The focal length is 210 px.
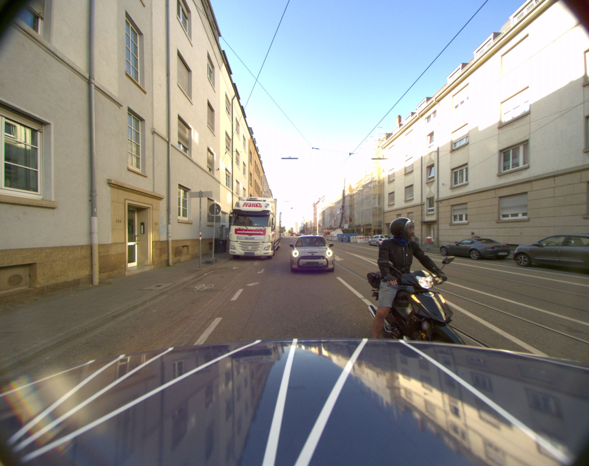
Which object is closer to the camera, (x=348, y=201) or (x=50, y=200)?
(x=50, y=200)

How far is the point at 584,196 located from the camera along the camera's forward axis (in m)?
10.2

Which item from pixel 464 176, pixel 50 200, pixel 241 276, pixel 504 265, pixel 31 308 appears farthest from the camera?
pixel 464 176

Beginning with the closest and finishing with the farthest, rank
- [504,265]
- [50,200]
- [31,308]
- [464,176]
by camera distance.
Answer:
[31,308] < [50,200] < [504,265] < [464,176]

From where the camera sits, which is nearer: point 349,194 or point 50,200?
point 50,200

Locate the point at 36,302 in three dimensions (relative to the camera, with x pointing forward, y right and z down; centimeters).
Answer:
(433, -543, 141)

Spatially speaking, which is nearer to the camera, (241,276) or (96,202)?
(96,202)

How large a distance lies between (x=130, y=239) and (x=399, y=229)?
27.6m

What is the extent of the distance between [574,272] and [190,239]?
16935mm

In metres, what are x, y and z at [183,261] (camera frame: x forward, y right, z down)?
(10.59, -5.73, 1.34)

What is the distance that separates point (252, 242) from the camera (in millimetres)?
11426

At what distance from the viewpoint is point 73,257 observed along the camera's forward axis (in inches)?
199

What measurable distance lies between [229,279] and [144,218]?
396 cm

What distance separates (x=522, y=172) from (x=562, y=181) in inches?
85.8

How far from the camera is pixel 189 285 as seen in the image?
663 centimetres

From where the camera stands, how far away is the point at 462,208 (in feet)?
57.6

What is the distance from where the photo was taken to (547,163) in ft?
38.3

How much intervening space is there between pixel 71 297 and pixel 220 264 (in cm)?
578

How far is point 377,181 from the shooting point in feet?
101

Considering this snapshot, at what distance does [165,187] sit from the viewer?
9.03 m

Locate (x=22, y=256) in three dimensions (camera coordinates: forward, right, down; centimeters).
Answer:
(414, -547, 42)

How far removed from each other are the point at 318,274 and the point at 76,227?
7.33 meters

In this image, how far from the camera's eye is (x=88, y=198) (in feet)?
17.7
